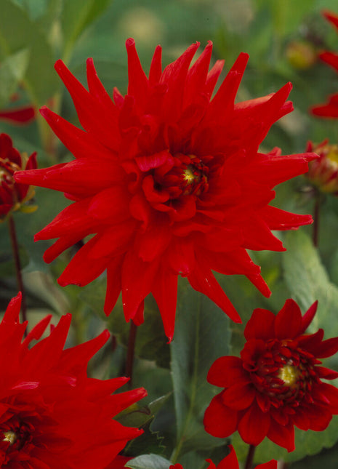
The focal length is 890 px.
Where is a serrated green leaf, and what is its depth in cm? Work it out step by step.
Location: (195, 366)
Endpoints: (190, 450), (200, 294)
Size in pixels = sqrt((200 - 190)^2 + (450 - 294)^2) = 156 px
Real size: about 7.6 cm
Depth = focal length * real size / size in pixels = 890 * 7.6 / 156 = 43.4 cm
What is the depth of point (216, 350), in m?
0.431
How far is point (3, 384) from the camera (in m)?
0.365
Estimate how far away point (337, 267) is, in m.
0.524
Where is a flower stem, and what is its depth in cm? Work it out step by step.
Location: (17, 266)
Endpoints: (9, 215), (25, 334)
Size in pixels = sqrt((25 - 9)^2 + (334 - 215)^2) = 120 px
Real size: about 5.9 cm
Depth = focal length * real size / size in pixels = 890 * 5.9 / 120 = 43.8 cm
